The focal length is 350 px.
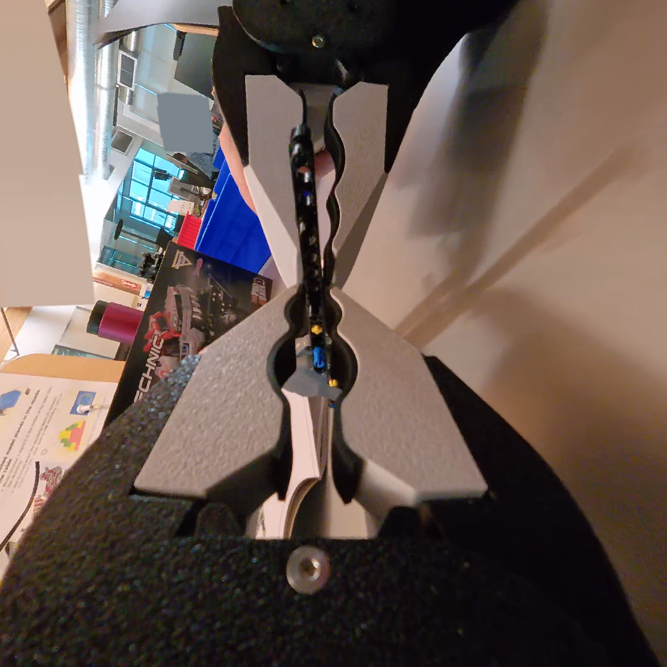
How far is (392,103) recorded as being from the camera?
16.1 cm

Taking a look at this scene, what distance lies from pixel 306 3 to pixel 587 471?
21.0cm

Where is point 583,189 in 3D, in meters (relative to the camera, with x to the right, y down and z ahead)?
(0.094, -0.055, 0.141)

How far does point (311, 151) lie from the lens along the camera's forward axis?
0.373ft

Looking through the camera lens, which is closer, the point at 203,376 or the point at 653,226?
the point at 203,376

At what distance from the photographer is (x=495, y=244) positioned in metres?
0.170

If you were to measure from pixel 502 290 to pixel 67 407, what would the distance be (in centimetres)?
50.8

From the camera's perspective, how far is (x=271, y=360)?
9.4 centimetres

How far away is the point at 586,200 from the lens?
0.139 m

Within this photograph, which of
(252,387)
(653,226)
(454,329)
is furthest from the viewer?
(454,329)

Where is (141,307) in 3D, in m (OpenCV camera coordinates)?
(-1.231, -0.168, 2.170)

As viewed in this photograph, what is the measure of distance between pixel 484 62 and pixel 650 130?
0.438ft

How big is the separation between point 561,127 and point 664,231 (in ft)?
0.235

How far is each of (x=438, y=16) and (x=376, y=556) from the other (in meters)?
0.271

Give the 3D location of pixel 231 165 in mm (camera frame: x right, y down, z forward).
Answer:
(-59, -96, 197)

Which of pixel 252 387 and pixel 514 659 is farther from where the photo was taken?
pixel 252 387

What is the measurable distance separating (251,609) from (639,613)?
106mm

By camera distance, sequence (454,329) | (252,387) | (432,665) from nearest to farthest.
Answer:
(432,665)
(252,387)
(454,329)

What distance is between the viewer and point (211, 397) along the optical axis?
0.082 meters

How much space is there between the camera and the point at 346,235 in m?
0.153

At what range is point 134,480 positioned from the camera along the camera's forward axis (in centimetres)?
6.4

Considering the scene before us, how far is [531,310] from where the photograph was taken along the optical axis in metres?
0.145
